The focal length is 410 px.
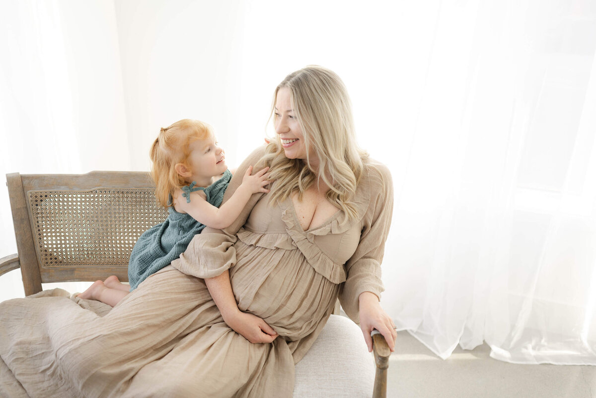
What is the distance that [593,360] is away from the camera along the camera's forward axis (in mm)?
2260

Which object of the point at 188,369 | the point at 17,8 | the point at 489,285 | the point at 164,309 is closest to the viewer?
the point at 188,369

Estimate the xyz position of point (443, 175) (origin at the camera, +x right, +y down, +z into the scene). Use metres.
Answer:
(0.81, -0.13, 2.29)

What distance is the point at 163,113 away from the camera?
103 inches

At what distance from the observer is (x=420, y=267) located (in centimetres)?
250

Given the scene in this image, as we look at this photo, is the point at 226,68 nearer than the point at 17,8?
No

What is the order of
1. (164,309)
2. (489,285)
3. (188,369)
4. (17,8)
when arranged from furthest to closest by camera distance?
(489,285), (17,8), (164,309), (188,369)

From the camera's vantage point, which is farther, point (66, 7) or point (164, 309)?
point (66, 7)

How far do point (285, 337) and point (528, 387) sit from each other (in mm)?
1507

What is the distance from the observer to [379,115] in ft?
7.78

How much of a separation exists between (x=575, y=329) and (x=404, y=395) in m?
1.06

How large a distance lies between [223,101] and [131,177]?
97cm

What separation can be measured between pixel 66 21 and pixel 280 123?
1597mm

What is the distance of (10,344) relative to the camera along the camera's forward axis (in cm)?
132

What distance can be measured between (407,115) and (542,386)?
62.8 inches

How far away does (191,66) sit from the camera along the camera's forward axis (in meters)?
2.52

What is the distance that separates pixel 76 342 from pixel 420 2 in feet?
7.10

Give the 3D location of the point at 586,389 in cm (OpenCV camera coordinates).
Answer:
(148, 98, 212)

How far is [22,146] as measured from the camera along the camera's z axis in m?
2.05

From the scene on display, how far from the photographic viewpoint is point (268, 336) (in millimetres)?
1346

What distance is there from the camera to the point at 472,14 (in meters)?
2.11

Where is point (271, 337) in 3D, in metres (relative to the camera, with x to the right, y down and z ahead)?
(-0.09, 0.45, 1.35)

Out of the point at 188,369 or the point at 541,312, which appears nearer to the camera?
the point at 188,369
